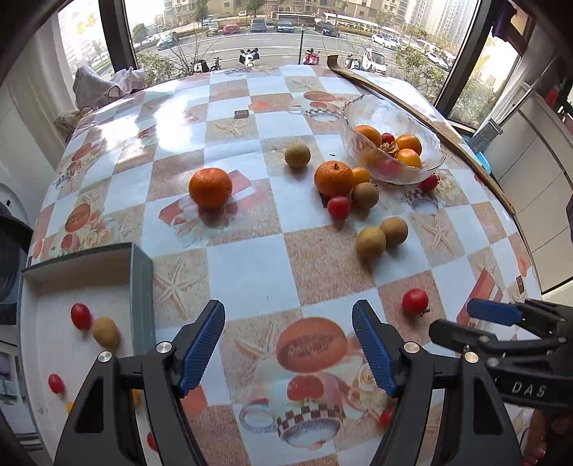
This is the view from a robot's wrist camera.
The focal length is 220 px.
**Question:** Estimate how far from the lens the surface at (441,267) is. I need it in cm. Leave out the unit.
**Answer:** 18.2

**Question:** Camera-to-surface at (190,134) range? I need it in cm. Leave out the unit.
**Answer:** 23.8

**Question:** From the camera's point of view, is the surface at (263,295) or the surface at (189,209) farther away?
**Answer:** surface at (189,209)

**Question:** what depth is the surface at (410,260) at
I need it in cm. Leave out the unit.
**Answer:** 18.4

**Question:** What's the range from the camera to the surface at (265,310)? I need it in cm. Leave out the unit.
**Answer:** 15.8

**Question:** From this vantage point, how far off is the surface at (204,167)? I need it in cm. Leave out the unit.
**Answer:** 21.5

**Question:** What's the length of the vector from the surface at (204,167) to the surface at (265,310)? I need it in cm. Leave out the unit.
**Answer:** 16.1

